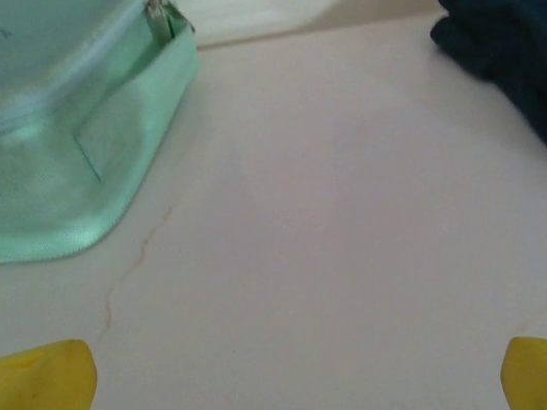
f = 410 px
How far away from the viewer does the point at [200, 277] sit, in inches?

8.3 in

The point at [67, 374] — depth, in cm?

8.6 cm

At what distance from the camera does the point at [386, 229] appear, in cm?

21.3 cm

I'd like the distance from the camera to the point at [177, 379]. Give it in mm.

174 mm

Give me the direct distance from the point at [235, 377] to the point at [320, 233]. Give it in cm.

8.5 cm

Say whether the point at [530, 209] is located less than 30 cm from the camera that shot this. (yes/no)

yes

